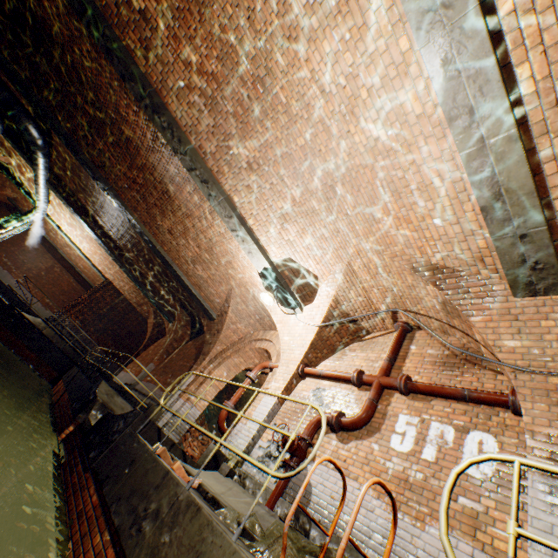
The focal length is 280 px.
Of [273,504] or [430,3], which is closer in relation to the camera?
[430,3]

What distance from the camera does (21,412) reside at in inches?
481

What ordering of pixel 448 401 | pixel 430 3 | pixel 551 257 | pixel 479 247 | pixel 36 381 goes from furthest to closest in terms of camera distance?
pixel 36 381, pixel 448 401, pixel 479 247, pixel 551 257, pixel 430 3

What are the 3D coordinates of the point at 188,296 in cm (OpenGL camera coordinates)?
(-408, -81, -1260)

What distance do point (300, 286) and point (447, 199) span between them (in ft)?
12.8

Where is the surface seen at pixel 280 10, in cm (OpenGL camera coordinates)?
(2, 379, -393)

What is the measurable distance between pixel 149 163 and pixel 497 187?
823cm

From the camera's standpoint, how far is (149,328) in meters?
18.6

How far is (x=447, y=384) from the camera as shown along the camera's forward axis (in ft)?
15.6

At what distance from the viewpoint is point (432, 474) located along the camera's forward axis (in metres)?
3.83

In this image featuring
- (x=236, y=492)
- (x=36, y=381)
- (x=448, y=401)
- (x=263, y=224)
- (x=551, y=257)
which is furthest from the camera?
(x=36, y=381)

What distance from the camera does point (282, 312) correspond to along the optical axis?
8156 mm

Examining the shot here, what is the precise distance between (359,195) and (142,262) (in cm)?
1151

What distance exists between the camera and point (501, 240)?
147 inches

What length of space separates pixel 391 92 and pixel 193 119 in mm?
3986

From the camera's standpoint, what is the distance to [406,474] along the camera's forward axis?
4.00 meters

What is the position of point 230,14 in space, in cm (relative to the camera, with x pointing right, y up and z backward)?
(-76, 415, -438)

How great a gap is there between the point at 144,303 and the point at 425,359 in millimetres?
16745

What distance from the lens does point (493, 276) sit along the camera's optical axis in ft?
14.0

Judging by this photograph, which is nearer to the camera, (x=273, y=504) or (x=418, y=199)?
(x=418, y=199)

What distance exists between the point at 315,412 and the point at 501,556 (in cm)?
337

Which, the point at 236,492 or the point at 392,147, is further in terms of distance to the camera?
the point at 236,492

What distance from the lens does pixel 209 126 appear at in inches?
226
